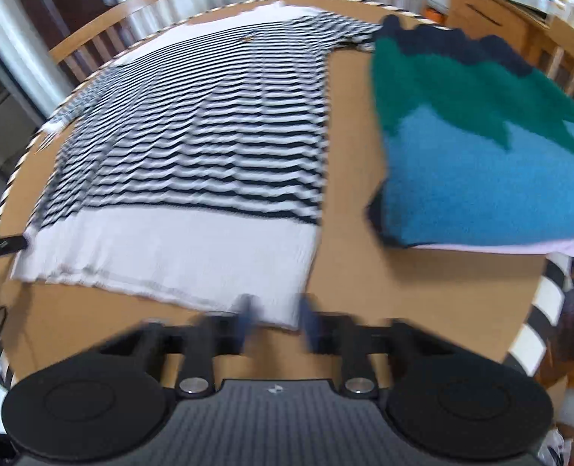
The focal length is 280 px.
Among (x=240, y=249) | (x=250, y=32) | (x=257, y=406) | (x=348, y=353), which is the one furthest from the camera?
(x=250, y=32)

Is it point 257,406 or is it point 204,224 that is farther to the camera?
point 204,224

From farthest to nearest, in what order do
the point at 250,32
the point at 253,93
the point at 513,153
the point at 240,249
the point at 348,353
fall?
the point at 250,32 → the point at 253,93 → the point at 240,249 → the point at 513,153 → the point at 348,353

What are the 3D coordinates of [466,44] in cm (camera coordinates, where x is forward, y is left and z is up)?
(21.1, -20.1, 21.0)

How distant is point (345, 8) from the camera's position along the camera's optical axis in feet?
1.363

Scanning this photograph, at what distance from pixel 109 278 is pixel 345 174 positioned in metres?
0.210

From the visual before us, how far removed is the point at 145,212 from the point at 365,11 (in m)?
0.527

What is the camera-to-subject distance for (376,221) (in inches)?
7.37

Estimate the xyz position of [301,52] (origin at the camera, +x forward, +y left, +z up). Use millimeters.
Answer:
(314, -21, 238)

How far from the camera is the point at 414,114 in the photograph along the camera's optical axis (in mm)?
137

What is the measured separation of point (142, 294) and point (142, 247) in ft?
0.129

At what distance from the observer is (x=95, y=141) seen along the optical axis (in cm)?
29.8

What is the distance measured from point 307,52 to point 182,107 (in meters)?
0.175

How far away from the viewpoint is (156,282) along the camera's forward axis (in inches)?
7.45

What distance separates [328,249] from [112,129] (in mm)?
313

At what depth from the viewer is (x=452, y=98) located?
0.174 metres

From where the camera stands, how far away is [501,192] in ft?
0.395

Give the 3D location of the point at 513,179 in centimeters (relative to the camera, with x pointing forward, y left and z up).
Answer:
(11.8, -12.8, 3.0)

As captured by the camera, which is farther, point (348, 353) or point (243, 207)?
point (243, 207)

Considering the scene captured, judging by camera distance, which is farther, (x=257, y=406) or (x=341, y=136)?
(x=341, y=136)

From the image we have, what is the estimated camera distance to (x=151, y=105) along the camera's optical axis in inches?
12.00

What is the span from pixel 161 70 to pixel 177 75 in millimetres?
60

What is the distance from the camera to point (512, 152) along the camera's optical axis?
12.0cm
